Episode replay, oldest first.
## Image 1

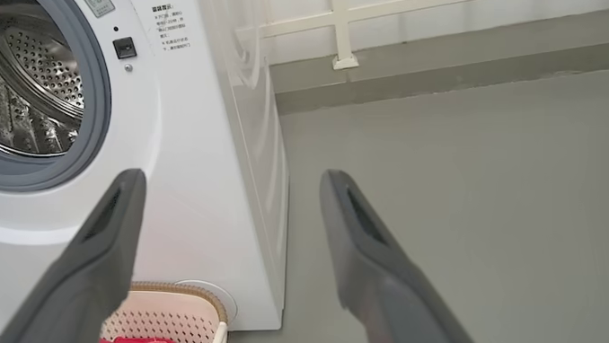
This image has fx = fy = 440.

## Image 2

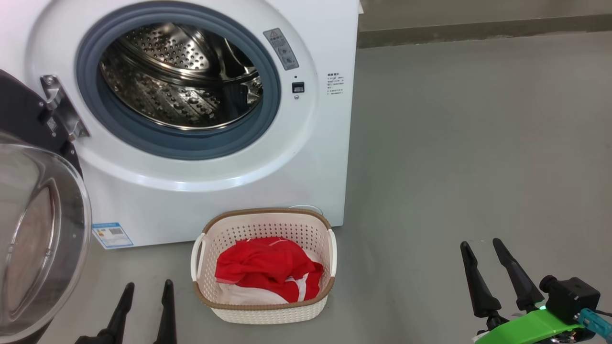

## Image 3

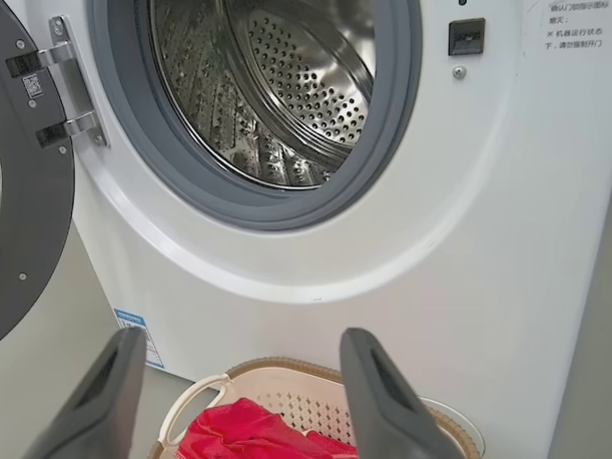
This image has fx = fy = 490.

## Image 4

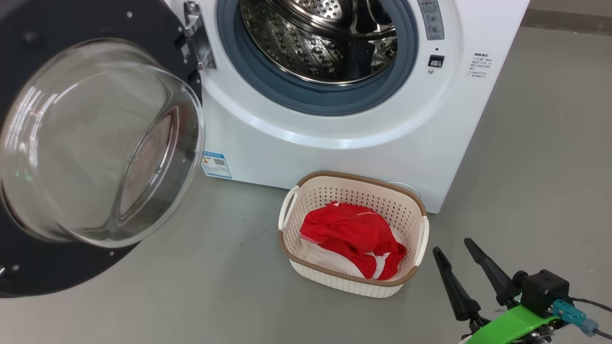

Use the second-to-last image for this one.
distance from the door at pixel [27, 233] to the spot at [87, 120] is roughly 14.1 cm
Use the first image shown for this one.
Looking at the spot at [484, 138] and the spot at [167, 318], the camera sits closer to the spot at [167, 318].
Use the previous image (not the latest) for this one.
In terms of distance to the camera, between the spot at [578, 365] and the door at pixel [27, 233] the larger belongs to the spot at [578, 365].
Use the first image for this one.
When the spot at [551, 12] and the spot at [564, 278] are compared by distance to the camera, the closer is the spot at [564, 278].
